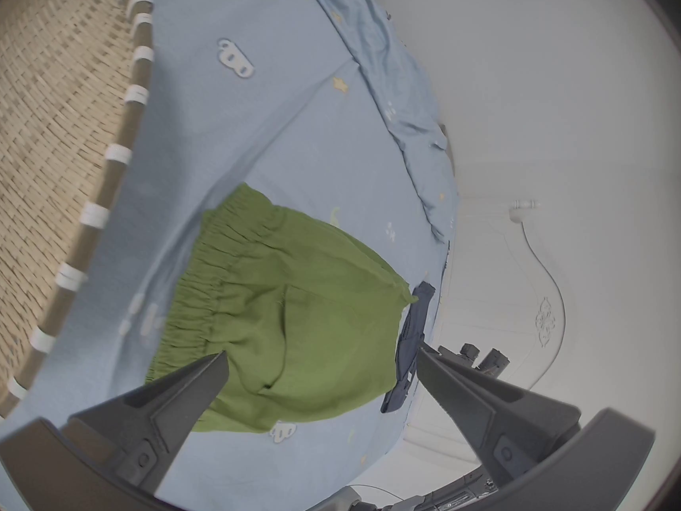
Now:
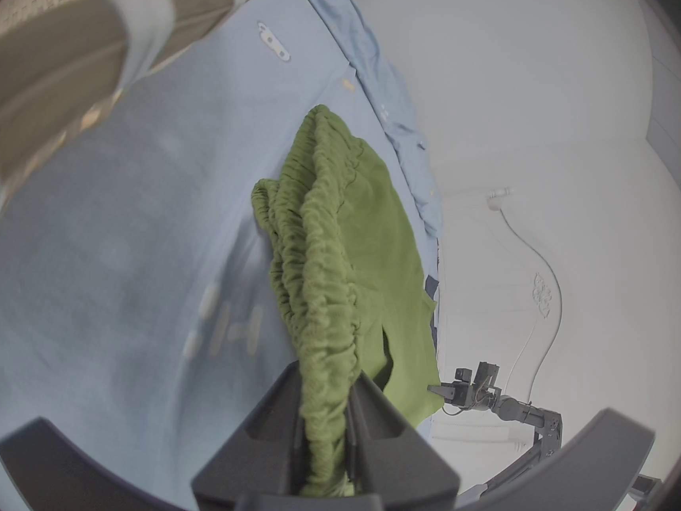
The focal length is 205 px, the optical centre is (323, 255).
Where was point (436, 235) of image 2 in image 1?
[443, 240]
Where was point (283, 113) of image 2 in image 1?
[227, 140]
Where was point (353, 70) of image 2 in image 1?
[356, 65]
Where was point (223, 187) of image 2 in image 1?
[157, 222]
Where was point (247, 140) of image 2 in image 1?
[182, 177]
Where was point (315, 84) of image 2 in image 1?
[283, 95]
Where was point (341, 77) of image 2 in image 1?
[331, 76]
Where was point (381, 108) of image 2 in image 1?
[387, 106]
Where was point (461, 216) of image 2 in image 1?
[480, 222]
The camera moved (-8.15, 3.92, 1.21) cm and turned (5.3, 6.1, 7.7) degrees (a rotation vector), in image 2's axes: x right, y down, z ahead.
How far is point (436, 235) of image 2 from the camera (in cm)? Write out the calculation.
Same point in image 1: (443, 240)
Lens distortion: too large to triangulate
Depth: about 82.5 cm
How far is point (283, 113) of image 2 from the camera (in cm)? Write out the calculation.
Same point in image 1: (227, 140)
Lens distortion: too large to triangulate
Depth: about 14.3 cm
